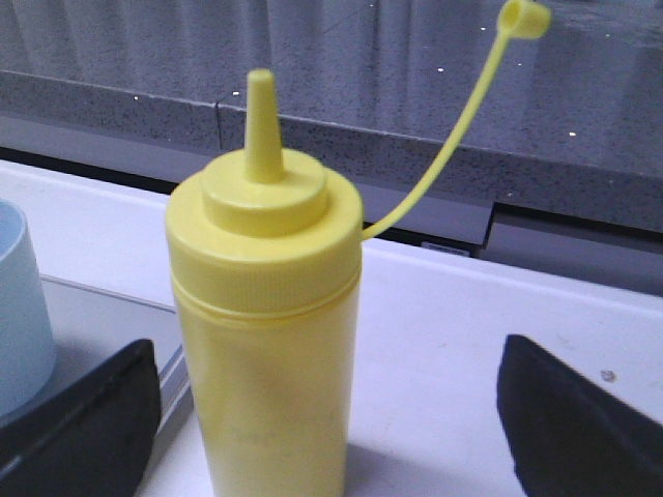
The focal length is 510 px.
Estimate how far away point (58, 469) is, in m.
0.074
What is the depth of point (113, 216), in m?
0.444
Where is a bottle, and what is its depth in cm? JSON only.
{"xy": [263, 227], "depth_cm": 13.8}
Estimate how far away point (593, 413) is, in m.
0.081
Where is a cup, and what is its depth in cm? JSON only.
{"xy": [26, 335], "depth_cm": 22.7}
